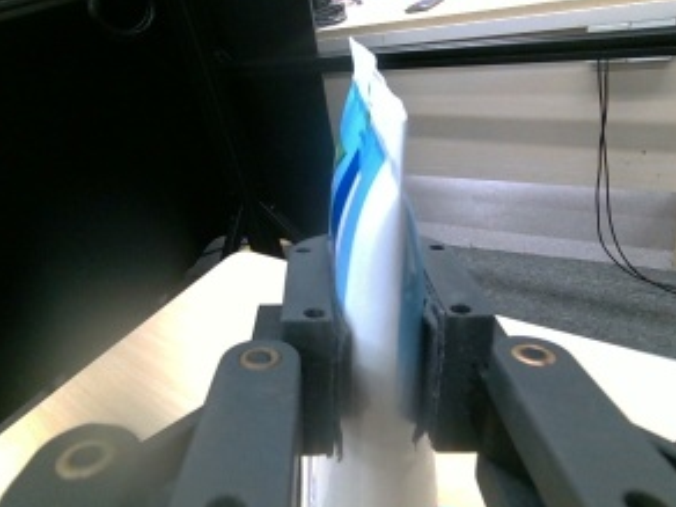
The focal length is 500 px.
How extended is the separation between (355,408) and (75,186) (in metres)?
1.393

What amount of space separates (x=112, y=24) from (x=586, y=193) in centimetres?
143.5

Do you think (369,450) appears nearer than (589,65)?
Yes

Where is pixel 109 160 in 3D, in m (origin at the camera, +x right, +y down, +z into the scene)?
(-0.624, -0.253, 1.346)

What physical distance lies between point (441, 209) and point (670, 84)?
0.837m

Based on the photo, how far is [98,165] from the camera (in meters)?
1.323

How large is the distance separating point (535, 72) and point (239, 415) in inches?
59.27

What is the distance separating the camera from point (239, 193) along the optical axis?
166.7cm

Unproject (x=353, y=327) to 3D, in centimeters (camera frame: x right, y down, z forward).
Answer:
(0.2, 1.2, 8.5)

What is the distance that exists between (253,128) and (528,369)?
1562 mm

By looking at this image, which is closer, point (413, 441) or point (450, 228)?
point (413, 441)

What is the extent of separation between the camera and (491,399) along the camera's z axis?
2.97 inches

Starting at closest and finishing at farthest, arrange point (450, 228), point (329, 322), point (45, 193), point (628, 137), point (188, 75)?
point (329, 322) → point (45, 193) → point (628, 137) → point (188, 75) → point (450, 228)

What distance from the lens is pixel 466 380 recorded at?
8.0 centimetres

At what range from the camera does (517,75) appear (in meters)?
1.400

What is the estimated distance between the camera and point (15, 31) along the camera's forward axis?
3.650ft

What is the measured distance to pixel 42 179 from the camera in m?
1.208

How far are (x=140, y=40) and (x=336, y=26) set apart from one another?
62.6cm

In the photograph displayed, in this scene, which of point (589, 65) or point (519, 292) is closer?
point (589, 65)

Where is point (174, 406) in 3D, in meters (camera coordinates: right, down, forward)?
(-0.159, 0.148, 0.482)

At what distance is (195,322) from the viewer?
1.931ft

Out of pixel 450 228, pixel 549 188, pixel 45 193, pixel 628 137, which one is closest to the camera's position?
pixel 45 193

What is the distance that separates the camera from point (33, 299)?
48.60 inches
